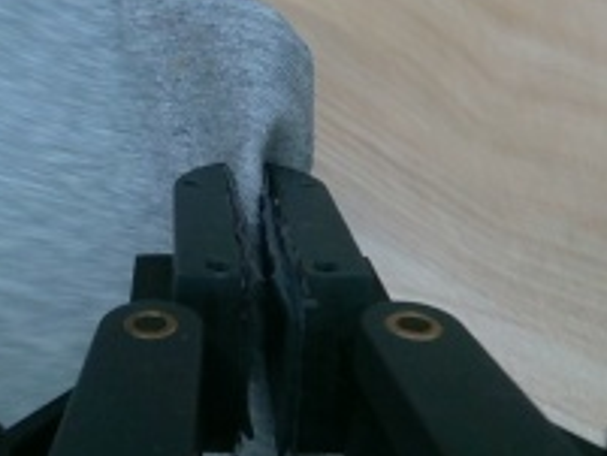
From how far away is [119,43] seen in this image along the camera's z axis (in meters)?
0.14

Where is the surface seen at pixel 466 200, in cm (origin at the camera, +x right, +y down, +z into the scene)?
(3.3, -0.6, 14.3)

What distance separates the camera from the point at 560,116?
0.497ft

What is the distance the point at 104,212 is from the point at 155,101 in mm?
27

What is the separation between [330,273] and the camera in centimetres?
8.0

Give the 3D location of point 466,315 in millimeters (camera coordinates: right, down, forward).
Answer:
(31, 17, 137)

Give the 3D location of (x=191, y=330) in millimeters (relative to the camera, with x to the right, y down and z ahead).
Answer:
(-12, 11, 70)

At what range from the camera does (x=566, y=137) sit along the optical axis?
0.15 meters

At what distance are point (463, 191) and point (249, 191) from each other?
5.5cm

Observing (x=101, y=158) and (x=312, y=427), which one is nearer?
(x=312, y=427)

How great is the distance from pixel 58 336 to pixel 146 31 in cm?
6.7

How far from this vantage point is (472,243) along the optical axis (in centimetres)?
14.1

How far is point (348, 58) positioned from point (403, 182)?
31 millimetres

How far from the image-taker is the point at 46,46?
0.441 ft

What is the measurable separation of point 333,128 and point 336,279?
0.07 meters

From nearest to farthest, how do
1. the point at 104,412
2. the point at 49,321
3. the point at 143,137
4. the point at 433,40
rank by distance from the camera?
the point at 104,412 → the point at 49,321 → the point at 143,137 → the point at 433,40

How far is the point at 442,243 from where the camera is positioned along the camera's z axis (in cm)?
14.0

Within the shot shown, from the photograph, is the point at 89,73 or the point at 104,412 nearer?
the point at 104,412

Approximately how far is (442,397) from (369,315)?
0.01m

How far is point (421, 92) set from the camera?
0.15 meters

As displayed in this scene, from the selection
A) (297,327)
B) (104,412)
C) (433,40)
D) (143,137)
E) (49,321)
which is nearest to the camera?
(104,412)

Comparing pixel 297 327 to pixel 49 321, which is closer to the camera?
pixel 297 327

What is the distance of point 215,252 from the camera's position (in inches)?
3.27
